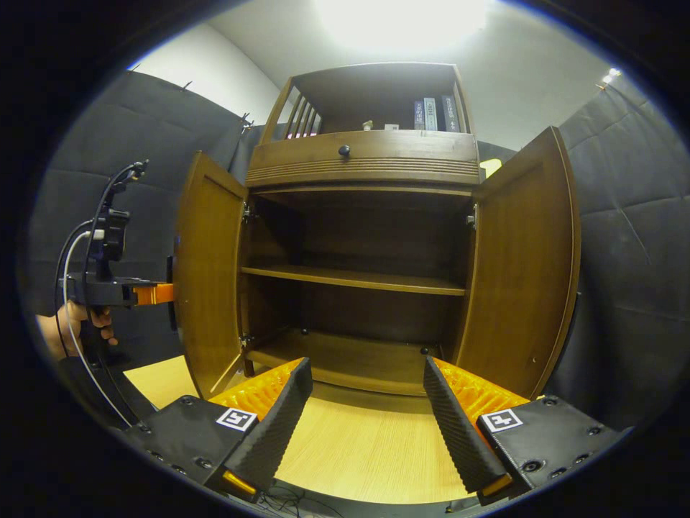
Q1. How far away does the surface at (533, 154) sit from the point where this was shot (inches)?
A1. 6.1

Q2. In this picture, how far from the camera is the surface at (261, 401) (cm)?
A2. 8.7

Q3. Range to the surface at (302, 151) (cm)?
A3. 46.8

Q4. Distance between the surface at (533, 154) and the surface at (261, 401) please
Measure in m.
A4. 0.318

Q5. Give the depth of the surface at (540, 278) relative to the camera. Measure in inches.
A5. 6.2

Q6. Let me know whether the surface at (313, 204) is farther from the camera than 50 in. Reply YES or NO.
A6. NO

